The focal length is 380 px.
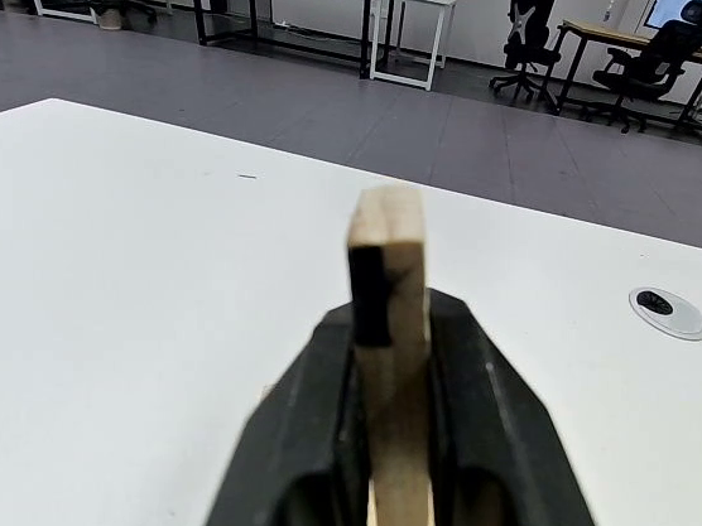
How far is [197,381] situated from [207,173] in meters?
0.280

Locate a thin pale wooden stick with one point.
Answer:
[386, 239]

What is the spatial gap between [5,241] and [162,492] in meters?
0.249

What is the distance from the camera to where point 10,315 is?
0.247 metres

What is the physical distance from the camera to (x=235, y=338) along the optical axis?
0.814 feet

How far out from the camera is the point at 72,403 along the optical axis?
0.203m

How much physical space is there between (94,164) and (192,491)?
37.2 cm

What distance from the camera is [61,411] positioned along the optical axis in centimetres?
19.9

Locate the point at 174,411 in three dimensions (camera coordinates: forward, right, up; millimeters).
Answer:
(203, -92, -79)

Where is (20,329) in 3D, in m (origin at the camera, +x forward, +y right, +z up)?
(0.239, -0.195, -0.040)

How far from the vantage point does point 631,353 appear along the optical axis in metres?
0.274

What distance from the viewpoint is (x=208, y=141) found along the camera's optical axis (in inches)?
19.88

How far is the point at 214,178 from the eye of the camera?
16.80 inches

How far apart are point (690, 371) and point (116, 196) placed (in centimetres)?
50.3

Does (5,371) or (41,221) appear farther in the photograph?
(41,221)

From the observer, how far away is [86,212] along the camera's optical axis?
0.348m

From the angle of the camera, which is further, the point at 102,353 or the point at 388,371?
the point at 102,353

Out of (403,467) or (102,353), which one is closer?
(403,467)
